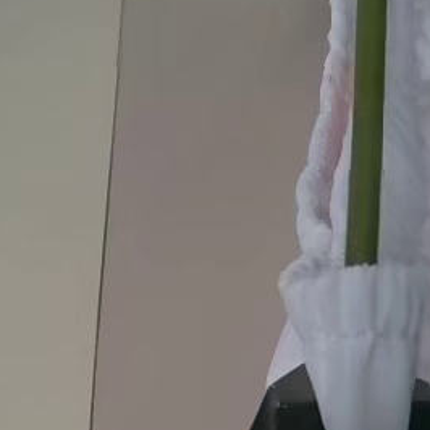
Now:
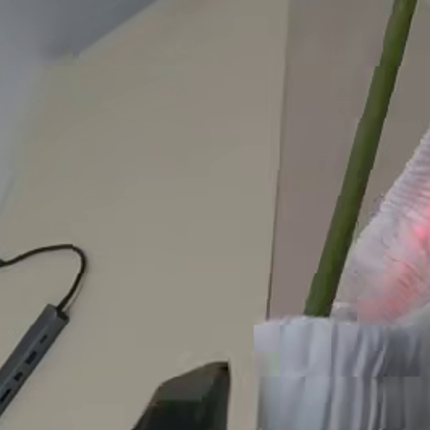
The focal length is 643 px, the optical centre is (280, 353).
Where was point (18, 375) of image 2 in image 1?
out of view
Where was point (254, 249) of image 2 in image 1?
[95, 129]
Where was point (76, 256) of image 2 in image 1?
out of view
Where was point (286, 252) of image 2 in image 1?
[130, 132]
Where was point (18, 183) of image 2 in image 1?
out of view
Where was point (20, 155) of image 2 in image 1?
out of view
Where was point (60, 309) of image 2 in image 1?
out of view
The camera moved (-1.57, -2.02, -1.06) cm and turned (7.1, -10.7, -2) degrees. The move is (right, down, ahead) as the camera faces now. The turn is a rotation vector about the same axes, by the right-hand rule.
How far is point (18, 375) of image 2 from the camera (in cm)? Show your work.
In image 1: out of view, so can't triangulate
Depth ~ 50.3 cm
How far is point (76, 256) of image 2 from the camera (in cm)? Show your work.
In image 1: out of view, so can't triangulate
Depth ~ 55.5 cm
